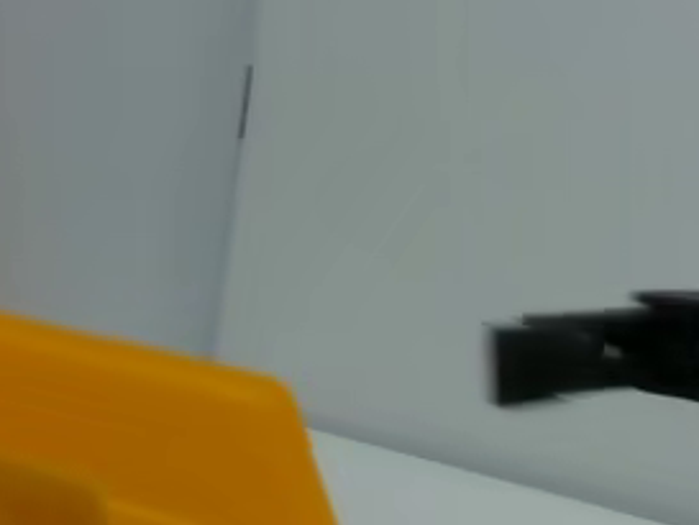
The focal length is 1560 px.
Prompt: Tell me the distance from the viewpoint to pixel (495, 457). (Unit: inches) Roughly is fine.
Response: Looks like 35 inches.

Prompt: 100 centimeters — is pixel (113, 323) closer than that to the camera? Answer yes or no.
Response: yes

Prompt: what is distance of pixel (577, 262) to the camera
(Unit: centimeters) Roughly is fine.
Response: That's 87 centimeters.

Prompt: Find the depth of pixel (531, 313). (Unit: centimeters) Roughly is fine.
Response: Somewhere near 88 centimeters.

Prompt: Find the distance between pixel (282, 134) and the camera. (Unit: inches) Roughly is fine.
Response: Depth: 36 inches.

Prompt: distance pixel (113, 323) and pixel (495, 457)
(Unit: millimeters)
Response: That's roughly 236 millimeters.

